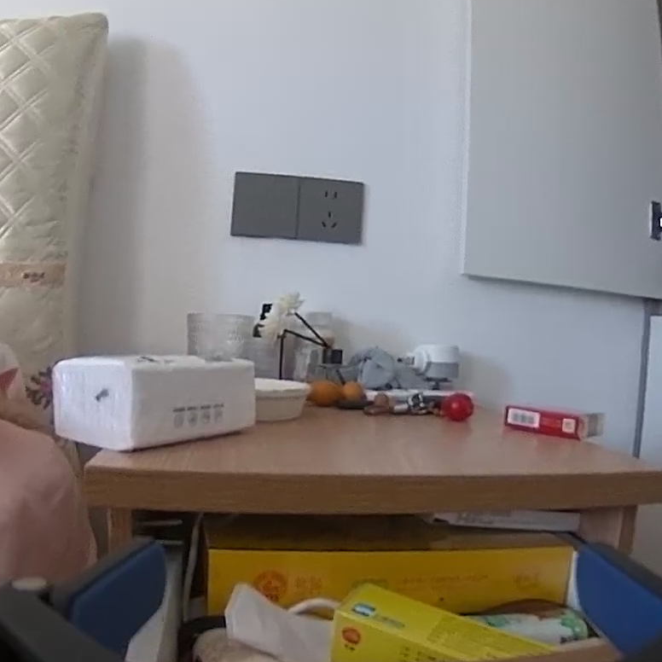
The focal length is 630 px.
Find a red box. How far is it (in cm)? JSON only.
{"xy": [545, 421], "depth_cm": 57.4}
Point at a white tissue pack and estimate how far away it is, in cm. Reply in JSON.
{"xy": [137, 402], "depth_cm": 38.1}
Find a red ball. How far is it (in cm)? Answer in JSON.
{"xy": [455, 405], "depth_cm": 63.5}
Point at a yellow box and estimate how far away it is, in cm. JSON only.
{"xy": [380, 629], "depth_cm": 32.2}
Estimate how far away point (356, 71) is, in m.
0.787
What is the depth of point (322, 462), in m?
0.403
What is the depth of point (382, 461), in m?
0.422
